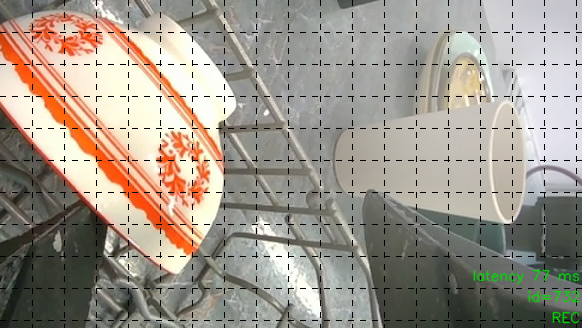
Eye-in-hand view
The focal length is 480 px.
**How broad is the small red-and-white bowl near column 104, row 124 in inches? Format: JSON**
{"estimate_in": 3.4}

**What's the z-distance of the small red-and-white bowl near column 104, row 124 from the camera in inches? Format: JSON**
{"estimate_in": 5.3}

